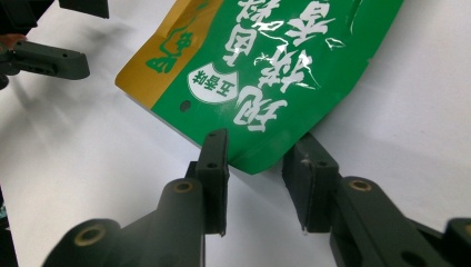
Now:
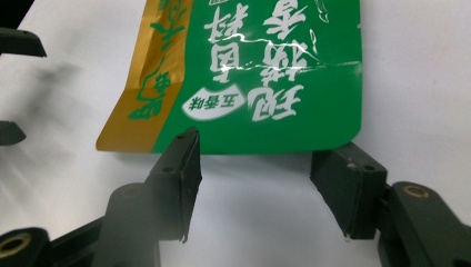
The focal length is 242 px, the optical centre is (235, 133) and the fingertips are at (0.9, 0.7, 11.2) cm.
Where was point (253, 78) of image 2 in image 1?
[323, 48]
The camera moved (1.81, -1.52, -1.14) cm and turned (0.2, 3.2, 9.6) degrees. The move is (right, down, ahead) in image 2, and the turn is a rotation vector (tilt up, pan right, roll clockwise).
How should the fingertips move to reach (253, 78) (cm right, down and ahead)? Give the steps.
Same point in image 1: (323, 48)
Lens distortion: small
Corrected for the turn = (323, 48) rotated by (-0.2, -3.2, -9.6) degrees = (293, 38)
Parallax in x = 293 - 253 = 40 px
Pixels from centre = 293 - 235 = 58 px
Depth = (focal length × move right - pixels from centre × move ahead) / parallax = (242 × 1.81 - 58 × (-1.14)) / 40 = (438.02 - (-66.12)) / 40 = 504.14 / 40 = 12.6 cm
Right of the camera = (x - centre x) × depth / focal length = (253 - 235) × 12.6 / 242 = 0.9 cm
Down from the camera = (y - centre y) × depth / focal length = (78 - 133) × 12.6 / 242 = -2.9 cm
Offset = (right, down, depth) - fingertips = (0.9, -2.9, 12.6) - (0.9, 0.7, 11.2) = (0.0, -3.6, 1.4) cm
Would closing now pinch that exact spot? no
